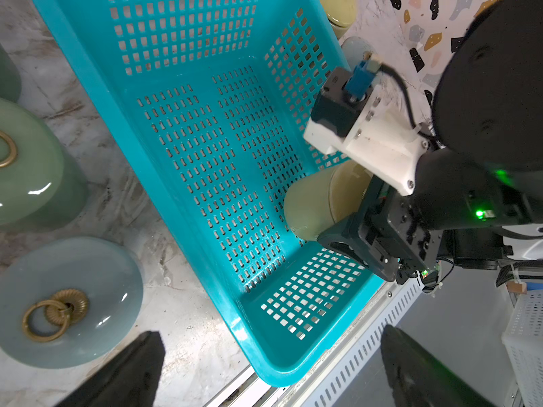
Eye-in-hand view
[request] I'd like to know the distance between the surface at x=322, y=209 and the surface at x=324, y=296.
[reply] 8.8 cm or so.
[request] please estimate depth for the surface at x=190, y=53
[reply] About 27.3 cm from the camera.
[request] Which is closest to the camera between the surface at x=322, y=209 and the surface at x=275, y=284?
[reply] The surface at x=322, y=209 is nearer the lens.
